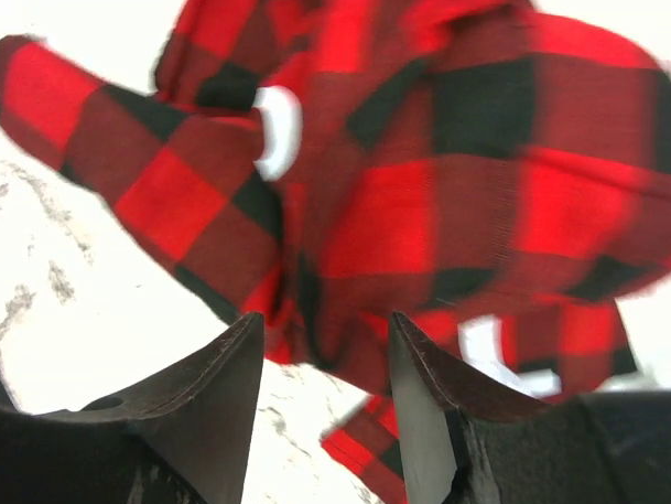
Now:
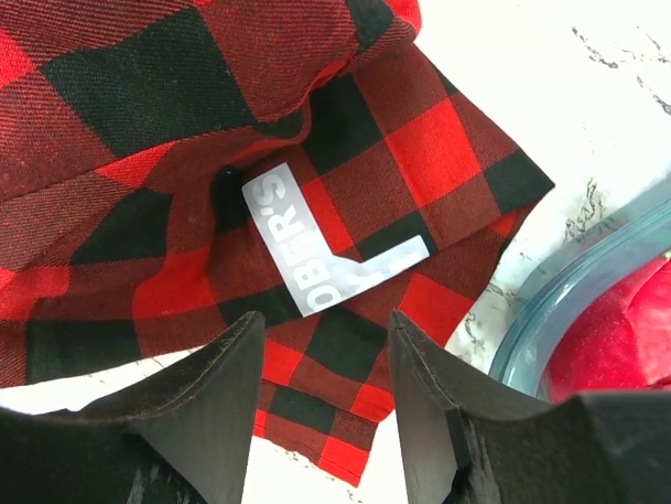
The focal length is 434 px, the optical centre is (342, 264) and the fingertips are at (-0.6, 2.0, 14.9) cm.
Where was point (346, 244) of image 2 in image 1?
[511, 358]
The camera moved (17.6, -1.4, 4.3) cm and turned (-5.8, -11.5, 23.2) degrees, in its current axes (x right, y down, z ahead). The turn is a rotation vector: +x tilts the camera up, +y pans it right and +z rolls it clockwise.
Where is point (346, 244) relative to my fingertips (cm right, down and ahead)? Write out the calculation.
Same point in image 1: (511, 358)
Lens distortion: small
Corrected for the turn = (511, 358) rotated by (5.8, 11.5, -23.2) degrees = (635, 222)
Parallax in x = 635 - 346 = 289 px
Pixels from centre = 635 - 342 = 293 px
Depth = (focal length * move right - pixels from centre * move ahead) / parallax = (434 * 17.6 - 293 * 4.3) / 289 = (7638.4 - 1259.9) / 289 = 6378.5 / 289 = 22.1 cm
Right of the camera = (x - centre x) * depth / focal length = (346 - 342) * 22.1 / 434 = 0.2 cm
Down from the camera = (y - centre y) * depth / focal length = (244 - 264) * 22.1 / 434 = -1.0 cm
Offset = (right, down, depth) - fingertips = (0.2, -1.0, 22.1) - (-0.6, 2.0, 14.9) = (0.8, -3.0, 7.2) cm
Is that point where the fingertips would close? no
